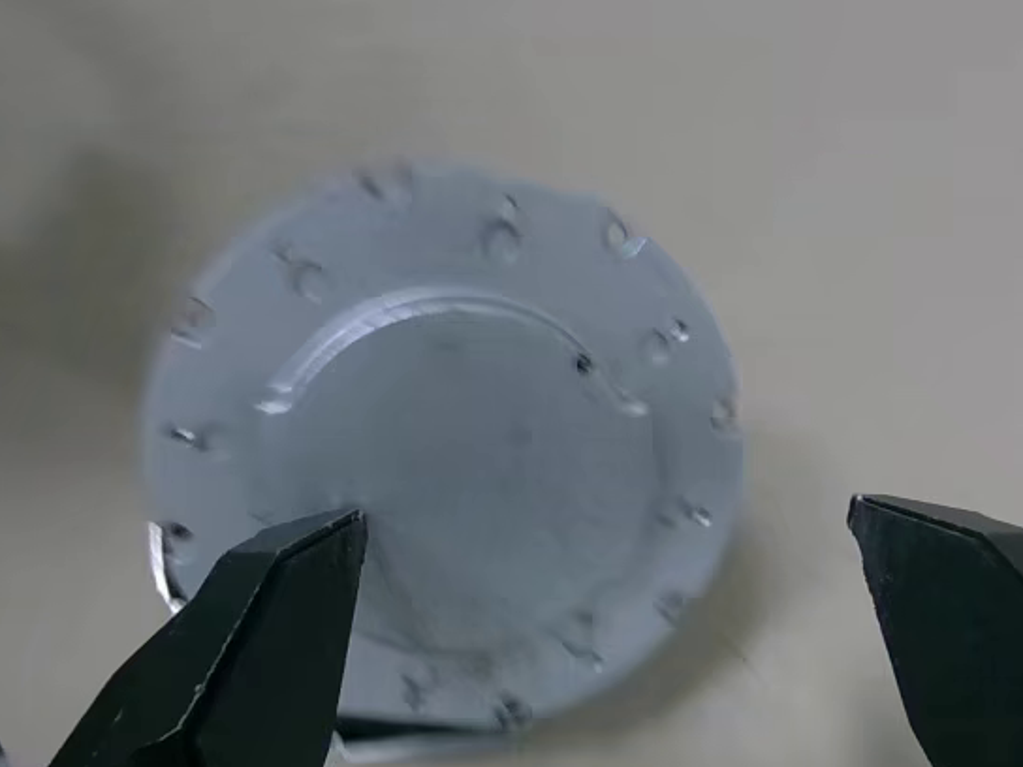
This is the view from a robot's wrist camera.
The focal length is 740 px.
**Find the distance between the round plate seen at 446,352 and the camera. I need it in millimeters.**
The depth is 107 mm.

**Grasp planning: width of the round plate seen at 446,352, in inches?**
Approximately 3.5 in.

